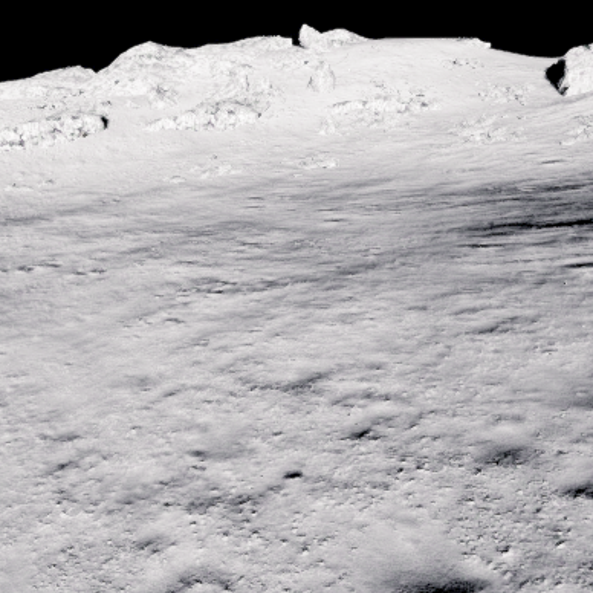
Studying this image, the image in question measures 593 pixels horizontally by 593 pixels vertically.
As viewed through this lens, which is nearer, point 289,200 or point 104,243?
point 104,243

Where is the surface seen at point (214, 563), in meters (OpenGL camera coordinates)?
(-1.13, -3.66, -6.35)

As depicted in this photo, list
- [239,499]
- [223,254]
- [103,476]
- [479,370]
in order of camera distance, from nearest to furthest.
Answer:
[239,499], [103,476], [479,370], [223,254]

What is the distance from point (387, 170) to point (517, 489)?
3412 centimetres

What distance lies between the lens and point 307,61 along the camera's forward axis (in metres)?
61.1

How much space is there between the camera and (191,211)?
99.6 feet

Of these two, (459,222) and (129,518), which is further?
(459,222)

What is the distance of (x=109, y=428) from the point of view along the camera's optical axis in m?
9.83

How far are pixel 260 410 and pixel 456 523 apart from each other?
4.35 metres

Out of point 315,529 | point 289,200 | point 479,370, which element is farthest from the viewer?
point 289,200

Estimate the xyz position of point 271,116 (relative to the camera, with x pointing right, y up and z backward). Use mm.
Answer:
(-2780, 18077, -51417)

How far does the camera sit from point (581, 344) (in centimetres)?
953

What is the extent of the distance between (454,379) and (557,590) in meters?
4.42

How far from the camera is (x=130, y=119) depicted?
51.5 meters

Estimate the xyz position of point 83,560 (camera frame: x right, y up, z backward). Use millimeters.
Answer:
(-3211, -3965, -6809)

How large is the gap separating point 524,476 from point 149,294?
44.0 feet

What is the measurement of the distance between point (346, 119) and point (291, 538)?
157ft

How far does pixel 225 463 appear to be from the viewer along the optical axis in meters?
8.23

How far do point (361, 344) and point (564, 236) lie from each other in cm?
900

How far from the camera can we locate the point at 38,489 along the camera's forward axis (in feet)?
27.7

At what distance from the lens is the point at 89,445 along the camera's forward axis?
30.9 feet

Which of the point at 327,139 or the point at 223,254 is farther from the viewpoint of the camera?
the point at 327,139

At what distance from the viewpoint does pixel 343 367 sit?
34.3 ft
